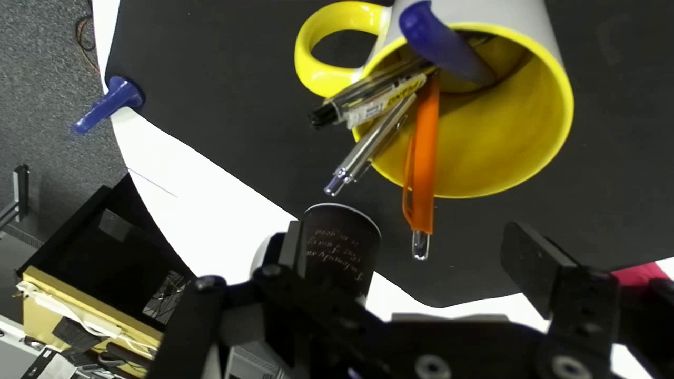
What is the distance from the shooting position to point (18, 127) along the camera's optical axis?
1807 mm

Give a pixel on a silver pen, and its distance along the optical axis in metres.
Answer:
(371,141), 0.167 metres

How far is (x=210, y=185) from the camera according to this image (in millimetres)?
412

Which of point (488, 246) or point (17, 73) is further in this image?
point (17, 73)

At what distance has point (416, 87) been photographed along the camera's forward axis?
0.514 feet

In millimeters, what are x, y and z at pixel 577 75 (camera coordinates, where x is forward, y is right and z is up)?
(222, 140, 67)

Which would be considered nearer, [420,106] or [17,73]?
[420,106]

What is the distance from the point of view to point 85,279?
3.830 ft

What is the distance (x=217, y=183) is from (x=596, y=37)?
0.34 m

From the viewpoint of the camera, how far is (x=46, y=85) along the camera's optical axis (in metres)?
1.54

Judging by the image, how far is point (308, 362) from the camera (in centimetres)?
9.7

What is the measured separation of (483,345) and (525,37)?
92mm

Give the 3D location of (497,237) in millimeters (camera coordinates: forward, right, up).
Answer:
(339, 142, -41)

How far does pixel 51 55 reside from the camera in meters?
1.41

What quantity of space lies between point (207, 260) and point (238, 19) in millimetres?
390

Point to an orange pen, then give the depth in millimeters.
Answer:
(425, 158), 172 millimeters

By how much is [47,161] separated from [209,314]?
2.37m

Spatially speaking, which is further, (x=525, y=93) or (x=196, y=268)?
(x=196, y=268)

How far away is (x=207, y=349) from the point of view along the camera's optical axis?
0.08 metres
